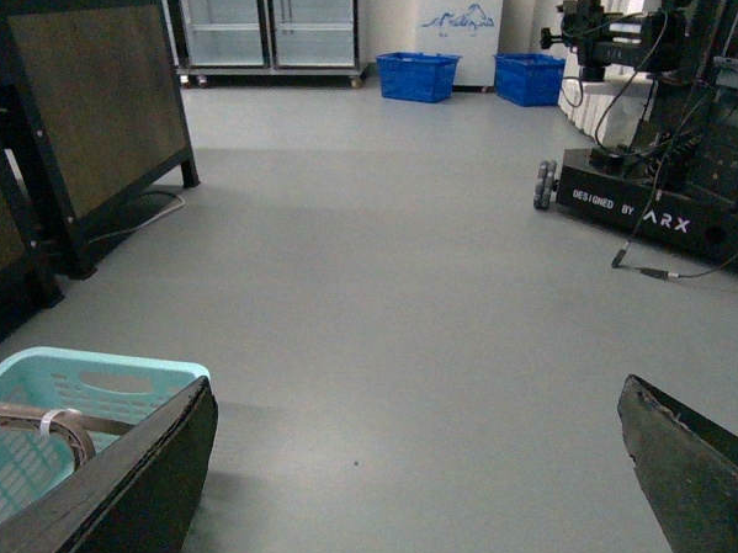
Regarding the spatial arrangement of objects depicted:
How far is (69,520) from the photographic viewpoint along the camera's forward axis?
6.2 cm

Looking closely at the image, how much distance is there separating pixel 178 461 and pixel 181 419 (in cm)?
1.1

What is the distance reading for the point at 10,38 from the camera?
1.000m

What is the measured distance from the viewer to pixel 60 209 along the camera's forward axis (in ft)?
3.782

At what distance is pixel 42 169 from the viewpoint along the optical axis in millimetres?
1103

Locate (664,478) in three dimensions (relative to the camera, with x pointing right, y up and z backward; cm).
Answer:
(5.2, -3.5, -8.5)

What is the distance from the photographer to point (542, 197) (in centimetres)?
159.2

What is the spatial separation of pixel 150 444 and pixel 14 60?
1.260m

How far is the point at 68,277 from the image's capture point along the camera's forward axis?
4.170 ft

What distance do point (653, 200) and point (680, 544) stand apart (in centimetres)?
143.7

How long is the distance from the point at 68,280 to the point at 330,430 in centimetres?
87.9

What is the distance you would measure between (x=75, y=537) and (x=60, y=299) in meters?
1.319

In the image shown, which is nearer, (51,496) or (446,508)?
(51,496)

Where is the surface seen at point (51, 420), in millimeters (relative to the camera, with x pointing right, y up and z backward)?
(-343, -156, -521)

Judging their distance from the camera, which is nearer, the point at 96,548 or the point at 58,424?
the point at 96,548

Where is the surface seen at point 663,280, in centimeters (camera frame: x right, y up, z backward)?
(73.2, -0.9, -121.5)

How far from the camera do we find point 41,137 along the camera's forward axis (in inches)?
42.74

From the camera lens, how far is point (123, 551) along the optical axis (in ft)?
0.235

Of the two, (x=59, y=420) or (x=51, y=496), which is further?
(x=59, y=420)

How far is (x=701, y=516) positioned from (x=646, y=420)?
0.056ft

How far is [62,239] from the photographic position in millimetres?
1202
